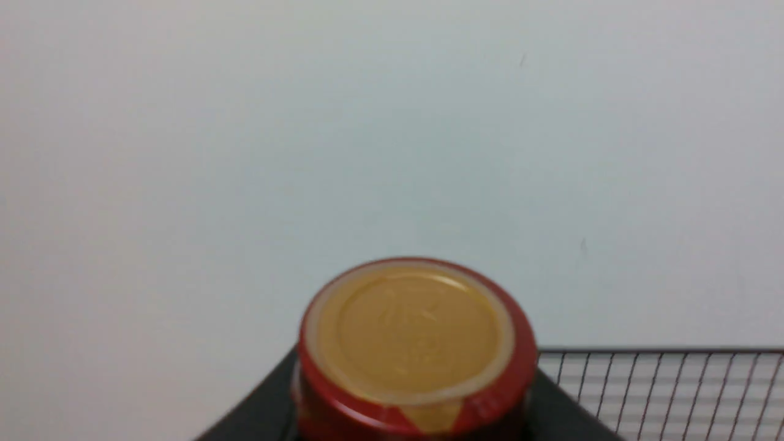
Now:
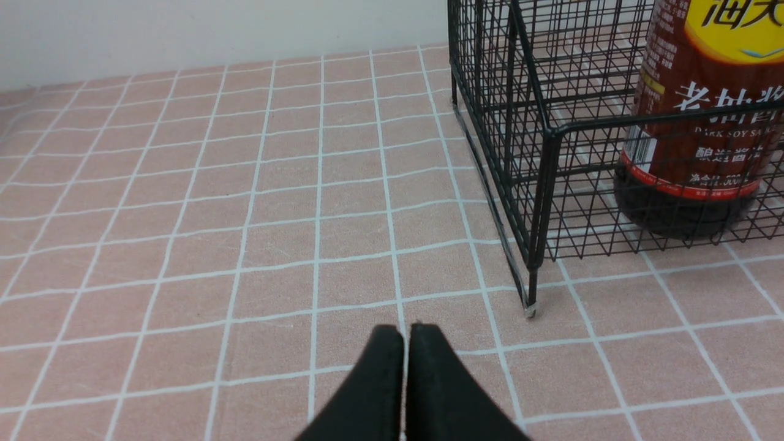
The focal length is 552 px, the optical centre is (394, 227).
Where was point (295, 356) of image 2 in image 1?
out of view
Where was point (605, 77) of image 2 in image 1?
out of view
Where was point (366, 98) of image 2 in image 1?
out of view
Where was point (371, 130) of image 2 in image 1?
out of view
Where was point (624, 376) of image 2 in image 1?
out of view
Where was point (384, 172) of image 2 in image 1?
out of view
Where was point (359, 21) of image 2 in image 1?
out of view
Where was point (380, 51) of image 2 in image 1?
out of view
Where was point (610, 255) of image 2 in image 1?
out of view
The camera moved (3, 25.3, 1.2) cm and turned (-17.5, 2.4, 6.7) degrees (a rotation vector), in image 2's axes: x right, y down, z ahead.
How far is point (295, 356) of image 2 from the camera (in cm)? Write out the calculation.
Same point in image 1: out of view, so can't triangulate
Depth ≈ 29.2 cm
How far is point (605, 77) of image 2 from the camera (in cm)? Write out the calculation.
Same point in image 1: out of view, so can't triangulate
Depth ≈ 47.5 cm
